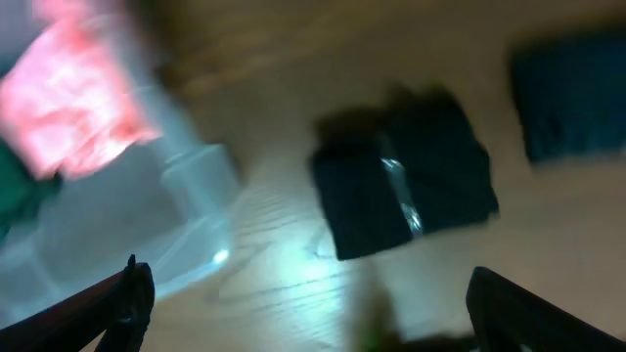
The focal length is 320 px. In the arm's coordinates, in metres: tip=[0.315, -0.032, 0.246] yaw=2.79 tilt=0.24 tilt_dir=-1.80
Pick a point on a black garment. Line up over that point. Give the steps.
Black garment: pixel (442, 155)
Spot straight below the gripper: (317, 169)
Error right in the picture ≈ 0.120 m
Error up in the picture ≈ 0.014 m
Picture right, in the arm's axes = (cos(yaw), sin(yaw)) = (cos(2.79), sin(2.79)) = (-0.939, 0.344)
Picture up, in the arm's axes = (-sin(yaw), cos(yaw)) = (-0.344, -0.939)
Move = error right · picture right + error up · picture up = 0.120 · (-0.939, 0.344) + 0.014 · (-0.344, -0.939) = (-0.117, 0.028) m
Target = tip + move = (0.315, -0.032) + (-0.117, 0.028) = (0.198, -0.004) m
Length of the move = √((-0.117)² + 0.028²) = 0.120 m
Already lined up (within 0.02 m)? 0.120 ≥ 0.02, so no
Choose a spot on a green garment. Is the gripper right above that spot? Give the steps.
Green garment: pixel (24, 191)
Spot straight below the gripper: (317, 169)
Error right in the picture ≈ -0.335 m
Error up in the picture ≈ -0.036 m
Picture right, in the arm's axes = (cos(yaw), sin(yaw)) = (cos(2.79), sin(2.79)) = (-0.939, 0.344)
Picture up, in the arm's axes = (-sin(yaw), cos(yaw)) = (-0.344, -0.939)
Move = error right · picture right + error up · picture up = -0.335 · (-0.939, 0.344) + (-0.036) · (-0.344, -0.939) = (0.327, -0.081) m
Target = tip + move = (0.315, -0.032) + (0.327, -0.081) = (0.642, -0.113) m
Length of the move = √(0.327² + (-0.081)²) = 0.337 m
Lined up (within 0.02 m)? 0.337 ≥ 0.02, so no
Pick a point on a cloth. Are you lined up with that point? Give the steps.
Cloth: pixel (568, 71)
Spot straight below the gripper: (317, 169)
Error right in the picture ≈ 0.233 m
Error up in the picture ≈ 0.094 m
Picture right, in the arm's axes = (cos(yaw), sin(yaw)) = (cos(2.79), sin(2.79)) = (-0.939, 0.344)
Picture up, in the arm's axes = (-sin(yaw), cos(yaw)) = (-0.344, -0.939)
Move = error right · picture right + error up · picture up = 0.233 · (-0.939, 0.344) + 0.094 · (-0.344, -0.939) = (-0.251, -0.008) m
Target = tip + move = (0.315, -0.032) + (-0.251, -0.008) = (0.064, -0.040) m
Length of the move = √((-0.251)² + (-0.008)²) = 0.251 m
Lined up (within 0.02 m)? 0.251 ≥ 0.02, so no
